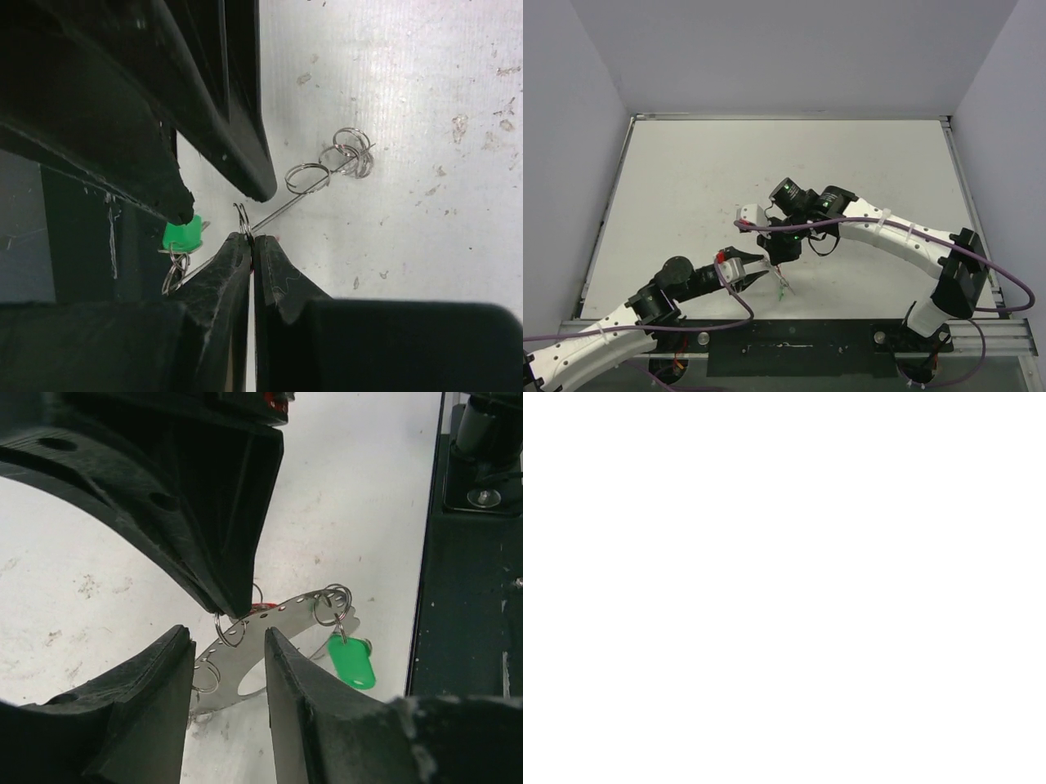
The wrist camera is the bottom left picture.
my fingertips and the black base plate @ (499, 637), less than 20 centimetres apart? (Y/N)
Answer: N
